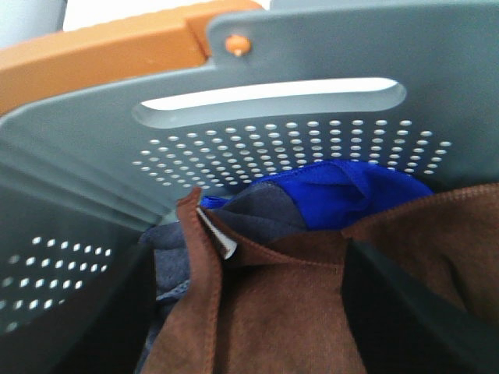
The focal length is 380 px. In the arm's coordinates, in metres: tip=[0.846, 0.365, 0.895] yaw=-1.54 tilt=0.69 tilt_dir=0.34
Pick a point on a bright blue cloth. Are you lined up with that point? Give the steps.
Bright blue cloth: at (343, 191)
Spot straight below the gripper: (283, 276)
Gap right in the picture ≈ 0.034 m
Gap up in the picture ≈ 0.052 m
Picture right, in the arm's axes = (cos(yaw), sin(yaw)) = (cos(-1.54), sin(-1.54)) = (0.031, -1.000)
Picture up, in the arm's axes = (-sin(yaw), cos(yaw)) = (1.000, 0.031)
Move = gap right × picture right + gap up × picture up = 0.034 × (0.031, -1.000) + 0.052 × (1.000, 0.031) = (0.053, -0.032) m
Goal = tip + move = (0.846, 0.365) + (0.053, -0.032) = (0.899, 0.333) m
Length of the move = √(0.053² + (-0.032)²) = 0.062 m
Lined up (within 0.02 m)? 0.062 ≥ 0.02, so no
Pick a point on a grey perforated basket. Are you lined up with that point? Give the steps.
Grey perforated basket: at (328, 55)
Spot straight below the gripper: (283, 276)
Gap right in the picture ≈ 0.028 m
Gap up in the picture ≈ 0.075 m
Picture right, in the arm's axes = (cos(yaw), sin(yaw)) = (cos(-1.54), sin(-1.54)) = (0.031, -1.000)
Picture up, in the arm's axes = (-sin(yaw), cos(yaw)) = (1.000, 0.031)
Move = gap right × picture right + gap up × picture up = 0.028 × (0.031, -1.000) + 0.075 × (1.000, 0.031) = (0.076, -0.026) m
Goal = tip + move = (0.846, 0.365) + (0.076, -0.026) = (0.922, 0.339) m
Length of the move = √(0.076² + (-0.026)²) = 0.080 m
Lined up (within 0.02 m)? 0.080 ≥ 0.02, so no
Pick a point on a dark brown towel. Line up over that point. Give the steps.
Dark brown towel: at (288, 312)
Spot straight below the gripper: (283, 276)
Gap right in the picture ≈ 0.003 m
Gap up in the picture ≈ -0.016 m
Picture right, in the arm's axes = (cos(yaw), sin(yaw)) = (cos(-1.54), sin(-1.54)) = (0.031, -1.000)
Picture up, in the arm's axes = (-sin(yaw), cos(yaw)) = (1.000, 0.031)
Move = gap right × picture right + gap up × picture up = 0.003 × (0.031, -1.000) + (-0.016) × (1.000, 0.031) = (-0.016, -0.003) m
Goal = tip + move = (0.846, 0.365) + (-0.016, -0.003) = (0.830, 0.362) m
Length of the move = √((-0.016)² + (-0.003)²) = 0.016 m
Lined up to begin with (within 0.02 m)? 0.016 < 0.02, so yes
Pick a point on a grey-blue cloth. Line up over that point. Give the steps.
Grey-blue cloth: at (168, 268)
Spot straight below the gripper: (283, 276)
Gap right in the picture ≈ -0.075 m
Gap up in the picture ≈ 0.005 m
Picture right, in the arm's axes = (cos(yaw), sin(yaw)) = (cos(-1.54), sin(-1.54)) = (0.031, -1.000)
Picture up, in the arm's axes = (-sin(yaw), cos(yaw)) = (1.000, 0.031)
Move = gap right × picture right + gap up × picture up = -0.075 × (0.031, -1.000) + 0.005 × (1.000, 0.031) = (0.003, 0.075) m
Goal = tip + move = (0.846, 0.365) + (0.003, 0.075) = (0.849, 0.440) m
Length of the move = √(0.003² + 0.075²) = 0.075 m
Lined up to begin with (within 0.02 m)? 0.075 ≥ 0.02, so no
